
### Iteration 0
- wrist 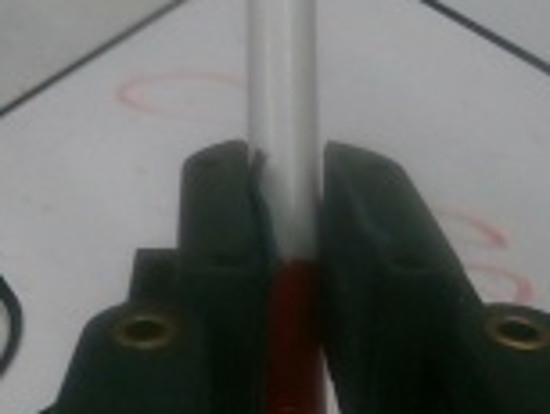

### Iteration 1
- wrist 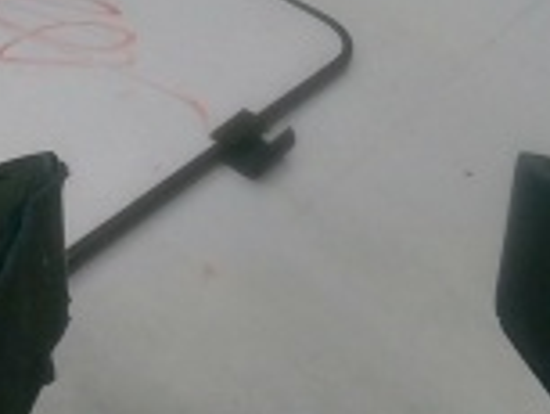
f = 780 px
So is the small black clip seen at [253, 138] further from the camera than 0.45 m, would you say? no
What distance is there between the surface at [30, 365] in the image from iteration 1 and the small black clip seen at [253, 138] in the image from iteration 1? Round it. 0.14 m
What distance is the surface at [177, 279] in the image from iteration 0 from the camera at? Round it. 0.08 m
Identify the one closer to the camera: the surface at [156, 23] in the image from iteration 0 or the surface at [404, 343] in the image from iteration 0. the surface at [404, 343] in the image from iteration 0
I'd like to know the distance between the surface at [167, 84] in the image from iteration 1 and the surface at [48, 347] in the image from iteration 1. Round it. 0.15 m
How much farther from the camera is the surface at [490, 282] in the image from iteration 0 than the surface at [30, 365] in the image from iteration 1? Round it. 0.10 m
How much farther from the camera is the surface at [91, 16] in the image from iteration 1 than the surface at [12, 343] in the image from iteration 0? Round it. 0.06 m
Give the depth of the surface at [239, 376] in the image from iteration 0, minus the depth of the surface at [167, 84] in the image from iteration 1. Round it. -0.15 m
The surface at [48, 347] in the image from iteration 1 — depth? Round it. 0.09 m
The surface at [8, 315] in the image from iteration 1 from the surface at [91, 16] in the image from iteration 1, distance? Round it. 0.19 m
